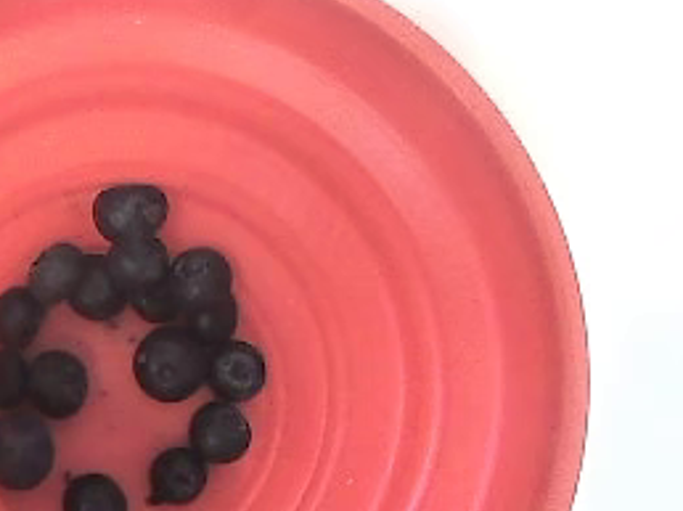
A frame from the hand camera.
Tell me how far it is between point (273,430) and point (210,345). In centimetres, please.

~2.4 centimetres

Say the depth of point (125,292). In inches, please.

7.9 inches.

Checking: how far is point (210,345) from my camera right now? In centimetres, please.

Close to 20.9 centimetres.

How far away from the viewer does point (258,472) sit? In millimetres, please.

Point (258,472) sits about 209 millimetres away.

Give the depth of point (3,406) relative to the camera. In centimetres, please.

19.1 centimetres.

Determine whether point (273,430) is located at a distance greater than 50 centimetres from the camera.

No

